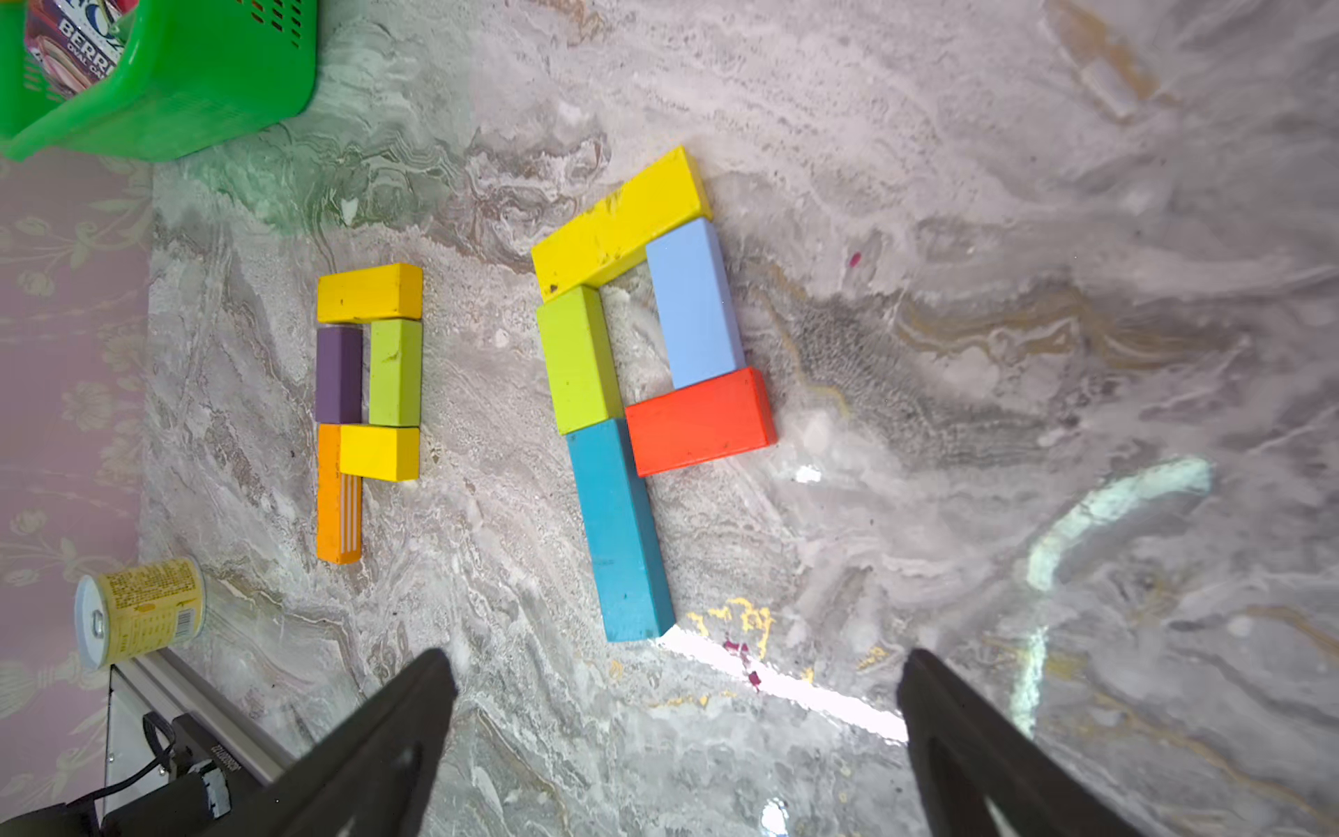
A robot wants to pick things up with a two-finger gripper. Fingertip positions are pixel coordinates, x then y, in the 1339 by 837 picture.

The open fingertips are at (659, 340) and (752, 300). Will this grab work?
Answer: Yes

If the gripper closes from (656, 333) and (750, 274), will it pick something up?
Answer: Yes

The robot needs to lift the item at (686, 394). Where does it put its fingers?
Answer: [[651, 344], [764, 302]]

